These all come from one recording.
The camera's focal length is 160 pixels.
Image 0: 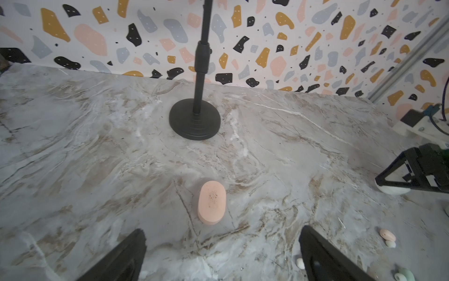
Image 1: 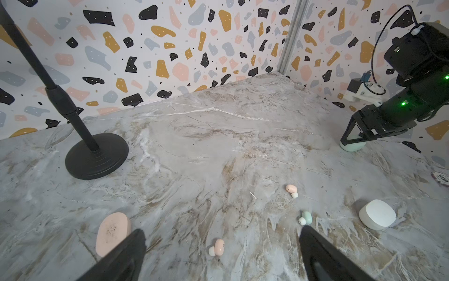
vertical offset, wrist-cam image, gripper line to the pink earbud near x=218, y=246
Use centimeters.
15 cm down.
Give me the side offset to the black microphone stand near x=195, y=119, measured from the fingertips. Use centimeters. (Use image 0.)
5 cm to the left.
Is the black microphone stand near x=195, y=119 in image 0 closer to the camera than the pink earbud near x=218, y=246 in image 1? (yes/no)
No.
